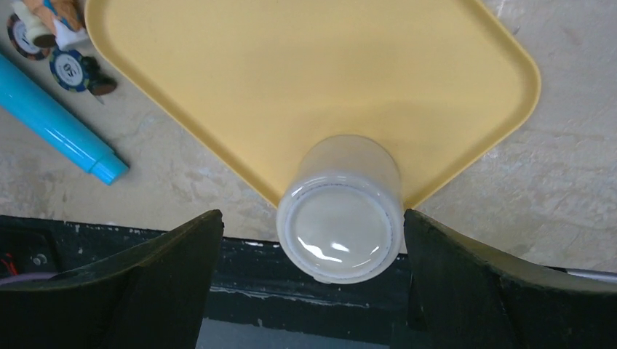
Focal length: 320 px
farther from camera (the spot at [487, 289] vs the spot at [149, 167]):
The spot at [149, 167].
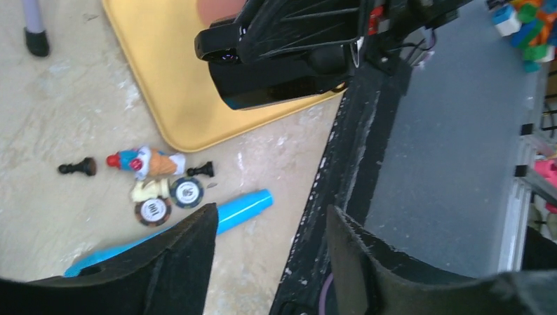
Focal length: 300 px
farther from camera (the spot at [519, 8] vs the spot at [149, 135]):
The spot at [519, 8].
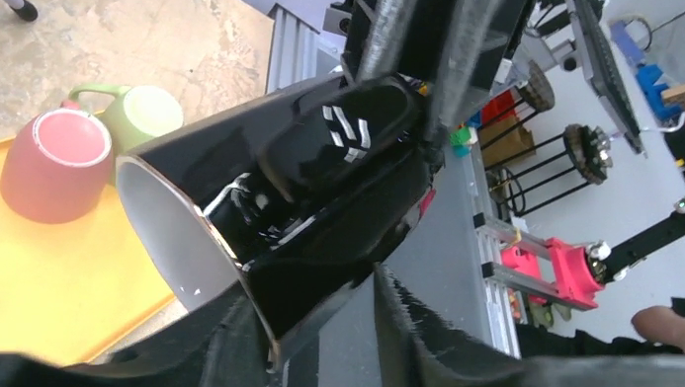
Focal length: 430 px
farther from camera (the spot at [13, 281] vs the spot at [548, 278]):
The spot at [548, 278].
